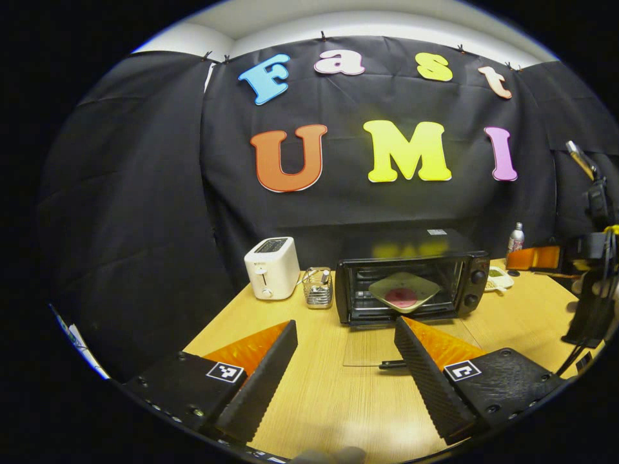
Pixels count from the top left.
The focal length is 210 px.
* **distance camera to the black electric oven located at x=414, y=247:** 0.38 meters
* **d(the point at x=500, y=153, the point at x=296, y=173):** 0.86 meters
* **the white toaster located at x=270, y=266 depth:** 0.53 meters
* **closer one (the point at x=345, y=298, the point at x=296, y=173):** The point at x=345, y=298
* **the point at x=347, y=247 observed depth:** 0.45 meters
